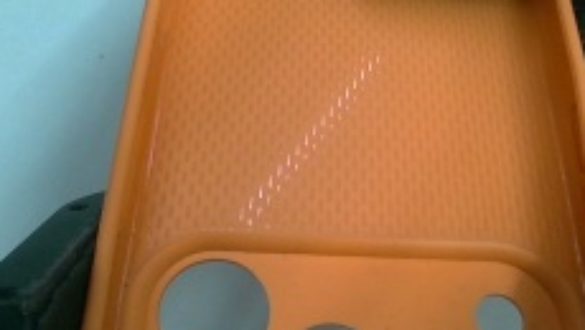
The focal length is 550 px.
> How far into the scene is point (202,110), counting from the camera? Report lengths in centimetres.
It's 9.3 cm away.
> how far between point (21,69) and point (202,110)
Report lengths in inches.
Somewhere around 4.7 in.
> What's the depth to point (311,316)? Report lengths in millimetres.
78 mm, roughly.
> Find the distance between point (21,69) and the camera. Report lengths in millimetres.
184 mm, roughly.
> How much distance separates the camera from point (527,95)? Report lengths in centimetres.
It's roughly 9.7 cm from the lens.
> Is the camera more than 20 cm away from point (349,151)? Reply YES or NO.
NO
